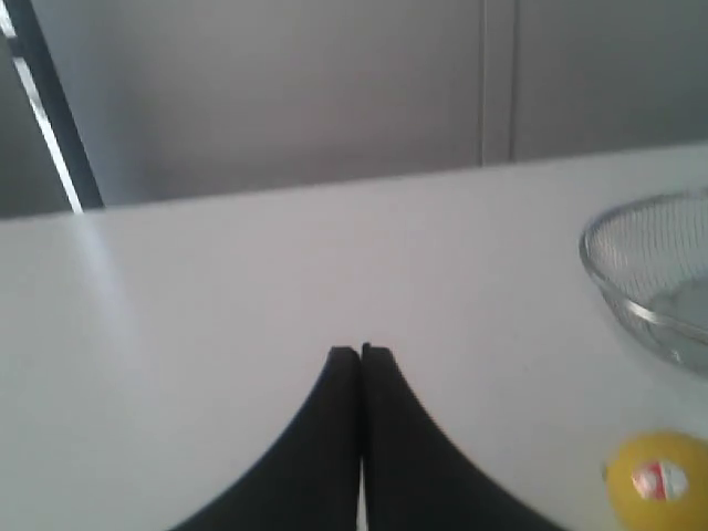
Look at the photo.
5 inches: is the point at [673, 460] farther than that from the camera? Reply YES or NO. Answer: YES
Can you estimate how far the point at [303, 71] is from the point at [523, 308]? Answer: Somewhere around 24.5 inches.
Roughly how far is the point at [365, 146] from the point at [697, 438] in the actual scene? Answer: Close to 30.9 inches.
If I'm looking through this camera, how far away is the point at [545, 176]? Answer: Its depth is about 28.1 inches.
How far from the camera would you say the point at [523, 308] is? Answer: It's 18.2 inches away.
